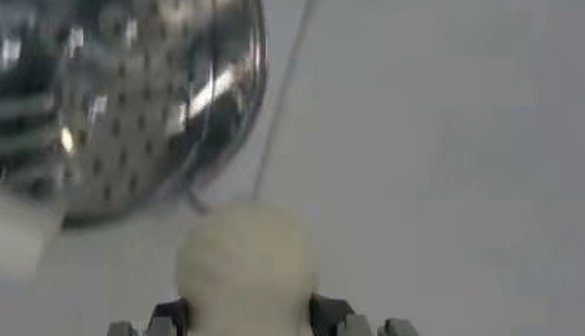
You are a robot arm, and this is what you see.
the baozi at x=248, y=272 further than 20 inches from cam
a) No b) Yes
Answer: a)
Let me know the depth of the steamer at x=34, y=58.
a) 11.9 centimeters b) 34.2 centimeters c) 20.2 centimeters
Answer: b)
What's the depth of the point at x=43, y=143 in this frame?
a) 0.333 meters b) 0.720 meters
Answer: a)
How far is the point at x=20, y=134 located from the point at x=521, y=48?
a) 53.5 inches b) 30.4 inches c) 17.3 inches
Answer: c)
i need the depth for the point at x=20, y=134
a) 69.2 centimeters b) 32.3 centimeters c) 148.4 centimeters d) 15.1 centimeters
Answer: b)
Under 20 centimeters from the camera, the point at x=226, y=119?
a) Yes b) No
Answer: b)
